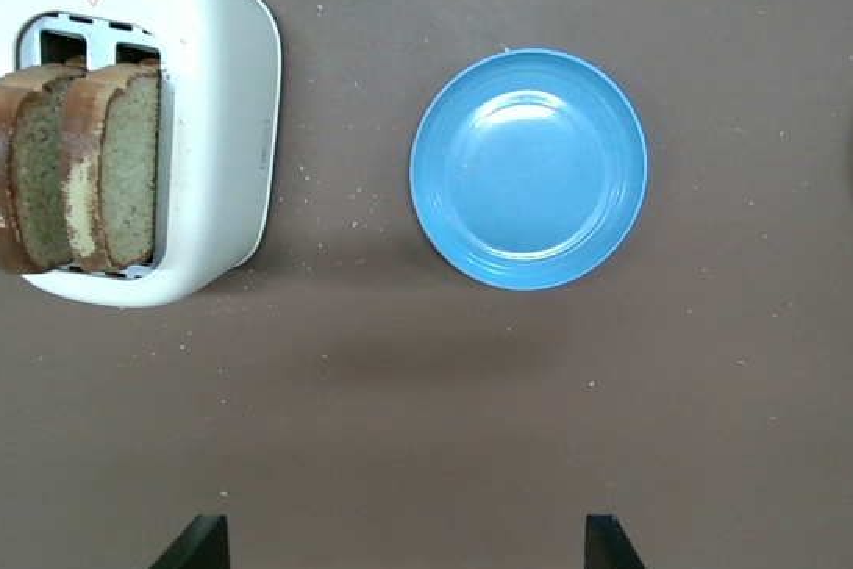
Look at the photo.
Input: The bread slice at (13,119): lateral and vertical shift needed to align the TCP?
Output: Left: 19.7 cm, up: 13.6 cm
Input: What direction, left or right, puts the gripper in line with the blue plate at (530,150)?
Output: Right
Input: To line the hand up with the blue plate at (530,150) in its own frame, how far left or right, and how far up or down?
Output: Right: 8.1 cm, up: 15.7 cm
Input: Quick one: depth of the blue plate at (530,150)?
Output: 51.8 cm
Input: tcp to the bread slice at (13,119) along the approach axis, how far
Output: 13.3 cm
